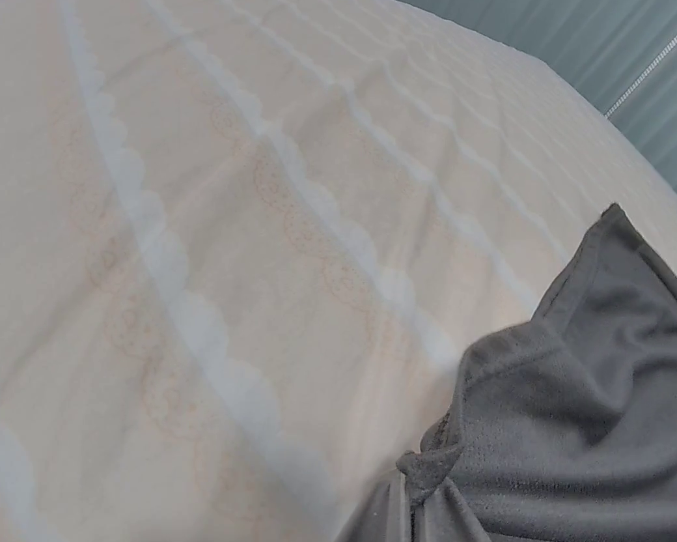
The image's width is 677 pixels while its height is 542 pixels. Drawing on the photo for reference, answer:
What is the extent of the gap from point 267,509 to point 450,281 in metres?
0.123

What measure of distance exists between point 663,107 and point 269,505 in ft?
5.441

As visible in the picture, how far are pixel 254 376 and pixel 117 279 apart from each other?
58mm

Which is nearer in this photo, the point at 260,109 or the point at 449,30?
the point at 260,109

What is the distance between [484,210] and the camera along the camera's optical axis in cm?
20.4

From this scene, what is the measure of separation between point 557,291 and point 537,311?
0.097ft

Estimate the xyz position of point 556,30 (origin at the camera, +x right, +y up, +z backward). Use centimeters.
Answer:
(86.5, 106.9, -108.7)

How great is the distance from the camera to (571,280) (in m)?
0.185

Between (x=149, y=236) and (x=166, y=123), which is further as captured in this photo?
(x=166, y=123)

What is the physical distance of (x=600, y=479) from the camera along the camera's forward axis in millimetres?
102

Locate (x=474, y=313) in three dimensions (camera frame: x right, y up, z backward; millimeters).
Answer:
(64, -20, -150)

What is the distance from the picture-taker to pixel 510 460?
4.04 inches

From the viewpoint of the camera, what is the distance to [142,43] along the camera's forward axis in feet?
0.665

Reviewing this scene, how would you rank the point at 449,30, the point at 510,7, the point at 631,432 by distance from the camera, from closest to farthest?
1. the point at 631,432
2. the point at 449,30
3. the point at 510,7

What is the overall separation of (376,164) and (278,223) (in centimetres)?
7.8

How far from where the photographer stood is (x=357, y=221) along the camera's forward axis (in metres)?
0.161

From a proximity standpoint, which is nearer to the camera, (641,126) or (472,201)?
(472,201)

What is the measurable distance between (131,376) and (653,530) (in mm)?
233

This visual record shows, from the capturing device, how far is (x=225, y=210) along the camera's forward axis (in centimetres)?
14.0

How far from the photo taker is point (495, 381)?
12.0 centimetres

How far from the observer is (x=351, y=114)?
21.6 centimetres

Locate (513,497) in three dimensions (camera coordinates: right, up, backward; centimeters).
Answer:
(6.2, -8.4, -9.7)

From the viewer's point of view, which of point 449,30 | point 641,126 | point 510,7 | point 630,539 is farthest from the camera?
point 510,7
